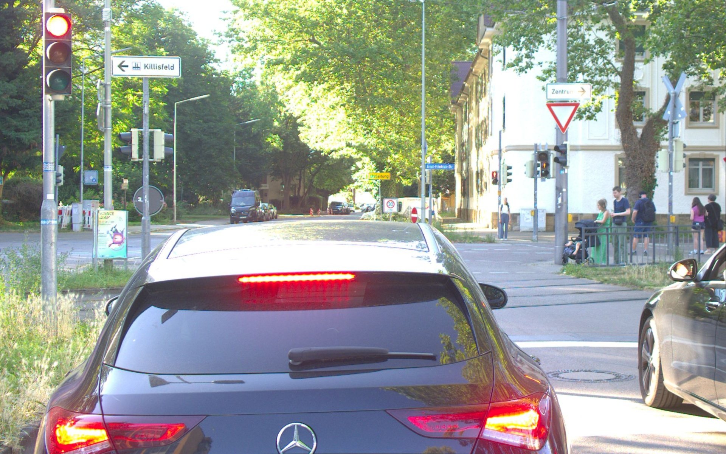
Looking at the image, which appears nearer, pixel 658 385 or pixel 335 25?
pixel 658 385

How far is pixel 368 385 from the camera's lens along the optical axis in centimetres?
374

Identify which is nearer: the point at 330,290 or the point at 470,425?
the point at 470,425

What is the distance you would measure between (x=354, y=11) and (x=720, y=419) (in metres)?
53.5

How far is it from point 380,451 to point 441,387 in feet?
0.98

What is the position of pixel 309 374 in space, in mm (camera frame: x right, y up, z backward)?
(-149, -440, -3768)

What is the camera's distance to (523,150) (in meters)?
58.7

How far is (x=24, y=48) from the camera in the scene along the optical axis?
2482 inches

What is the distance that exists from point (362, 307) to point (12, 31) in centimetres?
6048

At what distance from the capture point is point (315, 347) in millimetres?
3898

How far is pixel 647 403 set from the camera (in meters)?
9.54

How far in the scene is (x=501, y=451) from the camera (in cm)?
368

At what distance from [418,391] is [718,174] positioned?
57188mm

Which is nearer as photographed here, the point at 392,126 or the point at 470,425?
the point at 470,425

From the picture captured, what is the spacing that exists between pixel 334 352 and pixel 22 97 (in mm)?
56651

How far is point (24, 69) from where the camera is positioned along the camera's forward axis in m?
61.1

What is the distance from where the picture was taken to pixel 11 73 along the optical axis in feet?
200

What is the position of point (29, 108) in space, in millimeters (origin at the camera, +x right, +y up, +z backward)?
(-16337, 5611, -63909)

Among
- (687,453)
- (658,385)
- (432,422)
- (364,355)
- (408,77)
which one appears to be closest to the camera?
(432,422)

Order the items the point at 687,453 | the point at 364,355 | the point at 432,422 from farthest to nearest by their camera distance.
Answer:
1. the point at 687,453
2. the point at 364,355
3. the point at 432,422

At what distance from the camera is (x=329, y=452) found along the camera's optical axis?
357cm

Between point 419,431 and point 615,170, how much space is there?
5573cm

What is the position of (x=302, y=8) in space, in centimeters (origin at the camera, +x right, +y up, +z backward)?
(-274, 1003, -6116)
